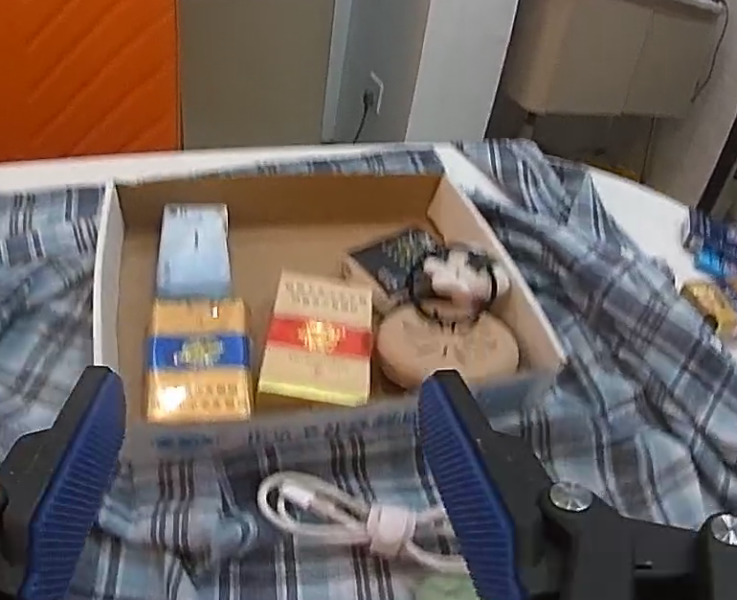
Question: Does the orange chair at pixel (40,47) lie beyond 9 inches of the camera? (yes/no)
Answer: yes

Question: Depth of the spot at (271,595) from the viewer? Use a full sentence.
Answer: The depth of the spot at (271,595) is 9.1 inches.

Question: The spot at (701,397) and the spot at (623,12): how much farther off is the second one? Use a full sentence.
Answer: Along the optical axis, the spot at (623,12) lies beyond the spot at (701,397) by 38.9 inches.

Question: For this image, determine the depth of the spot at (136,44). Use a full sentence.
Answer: The distance between the lens and the spot at (136,44) is 21.2 inches.

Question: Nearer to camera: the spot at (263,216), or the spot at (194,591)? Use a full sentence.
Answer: Of the spot at (263,216) and the spot at (194,591), the one in front from the camera's view is the spot at (194,591).

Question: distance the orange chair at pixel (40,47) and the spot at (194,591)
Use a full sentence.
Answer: As the crow flies, the orange chair at pixel (40,47) to the spot at (194,591) is 22.9 inches.

